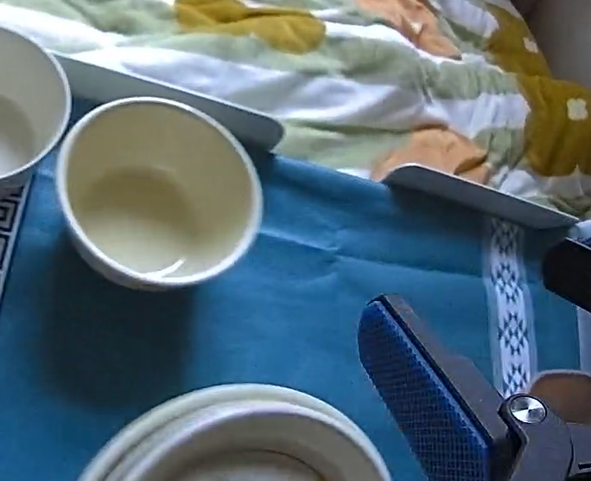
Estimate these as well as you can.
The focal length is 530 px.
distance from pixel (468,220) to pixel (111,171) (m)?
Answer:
0.343 m
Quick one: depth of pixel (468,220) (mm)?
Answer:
502 mm
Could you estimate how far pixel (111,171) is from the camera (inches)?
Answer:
12.3 in
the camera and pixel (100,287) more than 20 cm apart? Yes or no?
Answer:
yes
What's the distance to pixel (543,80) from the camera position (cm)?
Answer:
102.1 cm
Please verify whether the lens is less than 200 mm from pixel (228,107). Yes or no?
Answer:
no
